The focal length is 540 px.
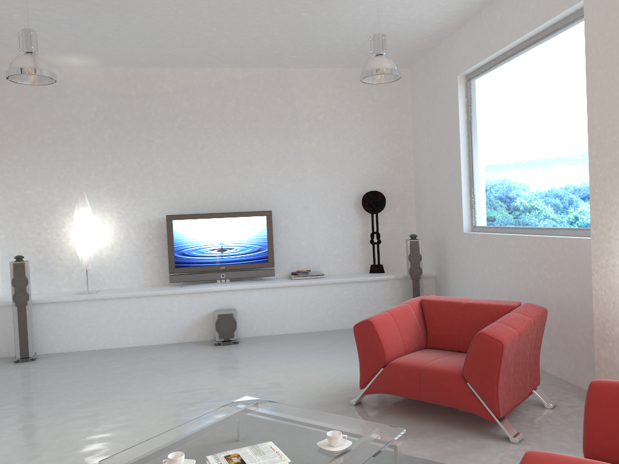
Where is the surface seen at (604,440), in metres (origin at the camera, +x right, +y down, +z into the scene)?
(1.24, 0.88, 2.25)

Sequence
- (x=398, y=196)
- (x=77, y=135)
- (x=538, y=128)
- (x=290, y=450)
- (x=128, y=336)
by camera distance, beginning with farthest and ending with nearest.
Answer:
(x=398, y=196)
(x=77, y=135)
(x=128, y=336)
(x=538, y=128)
(x=290, y=450)

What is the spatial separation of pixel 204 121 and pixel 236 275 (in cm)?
209

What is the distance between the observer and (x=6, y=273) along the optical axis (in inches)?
266

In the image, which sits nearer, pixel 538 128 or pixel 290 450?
pixel 290 450

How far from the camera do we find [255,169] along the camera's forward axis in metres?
7.26

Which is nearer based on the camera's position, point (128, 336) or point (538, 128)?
point (538, 128)

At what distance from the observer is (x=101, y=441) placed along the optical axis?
144 inches

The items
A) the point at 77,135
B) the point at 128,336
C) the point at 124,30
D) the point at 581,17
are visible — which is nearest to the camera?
the point at 581,17

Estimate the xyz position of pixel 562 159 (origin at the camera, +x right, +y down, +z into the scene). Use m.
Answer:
(2.16, -0.62, 4.57)

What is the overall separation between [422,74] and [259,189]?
2665mm

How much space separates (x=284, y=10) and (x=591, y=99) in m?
2.97

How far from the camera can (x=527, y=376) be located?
3.79 m

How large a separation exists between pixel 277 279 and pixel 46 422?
355cm

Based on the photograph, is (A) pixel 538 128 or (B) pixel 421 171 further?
(B) pixel 421 171

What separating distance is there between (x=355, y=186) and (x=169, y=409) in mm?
4244

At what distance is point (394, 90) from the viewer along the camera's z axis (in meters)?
7.57

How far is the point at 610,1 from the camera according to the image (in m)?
3.50

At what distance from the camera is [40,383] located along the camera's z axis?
510cm

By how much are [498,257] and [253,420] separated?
10.9 ft

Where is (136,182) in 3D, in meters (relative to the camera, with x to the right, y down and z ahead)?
(-2.25, -0.65, 7.00)

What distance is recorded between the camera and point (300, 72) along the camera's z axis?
7340mm

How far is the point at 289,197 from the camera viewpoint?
7.35 m
